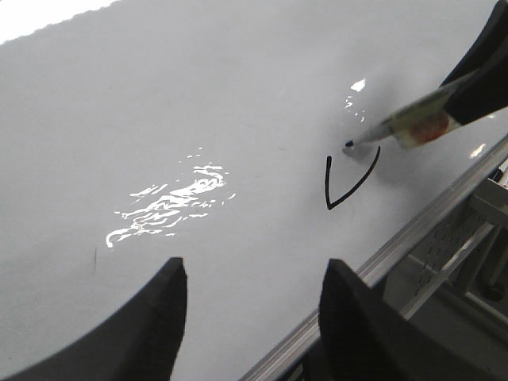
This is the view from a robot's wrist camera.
> Fingertips to the whiteboard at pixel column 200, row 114, what's the distance? Use millimetres. Answer in a sentence.
That's about 174 millimetres.
